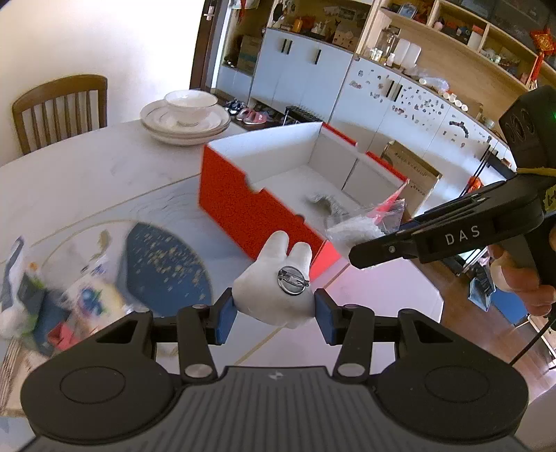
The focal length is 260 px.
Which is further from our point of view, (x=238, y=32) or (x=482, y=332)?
(x=238, y=32)

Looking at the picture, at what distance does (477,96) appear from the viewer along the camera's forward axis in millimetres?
1271

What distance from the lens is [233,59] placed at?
2410 mm

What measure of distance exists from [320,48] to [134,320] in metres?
2.238

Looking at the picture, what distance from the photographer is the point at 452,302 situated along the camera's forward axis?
1471 mm

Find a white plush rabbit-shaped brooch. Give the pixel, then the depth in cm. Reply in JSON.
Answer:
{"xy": [275, 296], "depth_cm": 12.0}

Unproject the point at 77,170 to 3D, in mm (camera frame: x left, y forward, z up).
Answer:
(393, 356, 121)

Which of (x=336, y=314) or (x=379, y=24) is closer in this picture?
(x=336, y=314)

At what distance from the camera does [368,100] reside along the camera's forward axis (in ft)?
5.422

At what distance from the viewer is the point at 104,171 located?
0.382 m

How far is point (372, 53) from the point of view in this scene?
1511 millimetres

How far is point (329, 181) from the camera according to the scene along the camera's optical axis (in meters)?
0.536

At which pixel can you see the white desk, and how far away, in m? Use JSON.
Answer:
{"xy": [87, 174], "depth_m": 0.361}

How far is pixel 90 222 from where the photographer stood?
1.005 ft

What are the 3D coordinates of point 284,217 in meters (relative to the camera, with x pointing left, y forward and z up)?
(0.001, 0.280, 0.018)

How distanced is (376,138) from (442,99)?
1.987 feet

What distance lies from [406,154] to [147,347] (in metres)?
1.812

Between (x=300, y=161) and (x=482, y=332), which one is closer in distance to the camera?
(x=300, y=161)

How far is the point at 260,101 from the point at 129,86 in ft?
5.337
